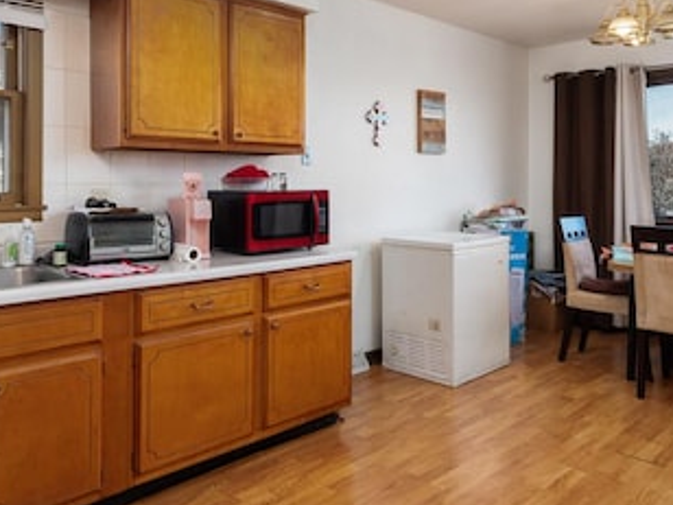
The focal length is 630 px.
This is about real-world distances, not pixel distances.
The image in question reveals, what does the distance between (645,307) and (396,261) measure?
1.44 meters

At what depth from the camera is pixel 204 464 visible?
2.77m

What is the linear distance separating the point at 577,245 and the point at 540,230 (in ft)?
3.92

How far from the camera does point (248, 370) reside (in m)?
2.79

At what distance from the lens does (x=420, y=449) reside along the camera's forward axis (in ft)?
10.0

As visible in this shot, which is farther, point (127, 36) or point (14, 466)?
point (127, 36)

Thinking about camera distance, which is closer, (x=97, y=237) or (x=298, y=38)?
(x=97, y=237)

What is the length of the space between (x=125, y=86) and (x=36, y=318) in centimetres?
104

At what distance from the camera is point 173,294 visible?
2.48 meters

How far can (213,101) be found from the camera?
291 cm

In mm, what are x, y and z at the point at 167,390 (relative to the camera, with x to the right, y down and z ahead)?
(-668, 530, 2492)

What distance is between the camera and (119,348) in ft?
7.69

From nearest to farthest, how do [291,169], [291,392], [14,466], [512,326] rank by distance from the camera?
[14,466]
[291,392]
[291,169]
[512,326]

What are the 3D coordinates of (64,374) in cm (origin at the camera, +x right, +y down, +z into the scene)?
(-95, 42, 219)

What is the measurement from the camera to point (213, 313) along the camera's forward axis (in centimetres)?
263

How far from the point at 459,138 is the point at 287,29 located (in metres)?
2.25

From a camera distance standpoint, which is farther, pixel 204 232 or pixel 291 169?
pixel 291 169

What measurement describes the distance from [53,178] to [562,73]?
439 centimetres

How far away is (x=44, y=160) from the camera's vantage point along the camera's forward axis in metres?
2.66

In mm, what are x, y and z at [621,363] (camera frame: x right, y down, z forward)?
(1898, 728, 4445)

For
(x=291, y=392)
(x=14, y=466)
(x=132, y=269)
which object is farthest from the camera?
(x=291, y=392)

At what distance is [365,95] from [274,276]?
1.81 meters

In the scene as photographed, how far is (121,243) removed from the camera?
265 centimetres
